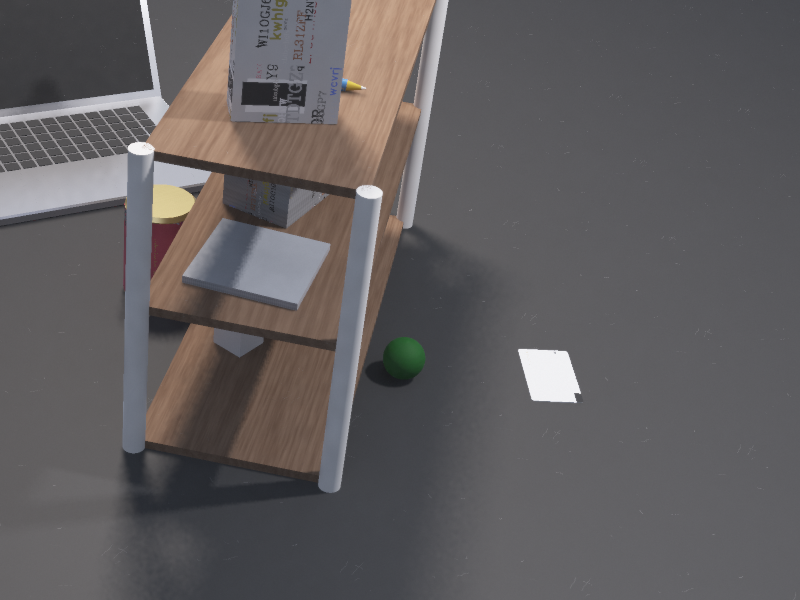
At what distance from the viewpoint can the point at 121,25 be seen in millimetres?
1715

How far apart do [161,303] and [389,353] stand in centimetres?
27.8

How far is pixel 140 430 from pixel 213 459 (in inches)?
2.78

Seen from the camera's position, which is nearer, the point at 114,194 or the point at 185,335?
the point at 185,335

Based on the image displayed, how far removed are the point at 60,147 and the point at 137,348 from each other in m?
0.56

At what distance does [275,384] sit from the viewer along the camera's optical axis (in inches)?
50.92

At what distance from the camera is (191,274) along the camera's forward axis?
1.15 m

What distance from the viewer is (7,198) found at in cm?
149.8

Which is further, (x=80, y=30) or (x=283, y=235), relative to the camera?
(x=80, y=30)

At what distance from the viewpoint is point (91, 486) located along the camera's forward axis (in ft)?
3.80

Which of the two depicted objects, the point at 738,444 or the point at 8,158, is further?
the point at 8,158

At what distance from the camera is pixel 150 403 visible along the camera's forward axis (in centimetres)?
125.9

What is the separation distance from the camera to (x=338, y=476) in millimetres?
1183

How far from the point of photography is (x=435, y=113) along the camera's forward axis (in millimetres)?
1843

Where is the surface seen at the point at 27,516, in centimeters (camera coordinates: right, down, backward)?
(-31.3, 18.2, -111.9)

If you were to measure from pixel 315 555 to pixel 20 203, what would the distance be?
60.5cm

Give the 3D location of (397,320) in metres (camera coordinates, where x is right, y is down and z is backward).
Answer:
(-0.003, 0.022, -1.424)

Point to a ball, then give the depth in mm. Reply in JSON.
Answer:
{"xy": [404, 358], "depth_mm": 1313}
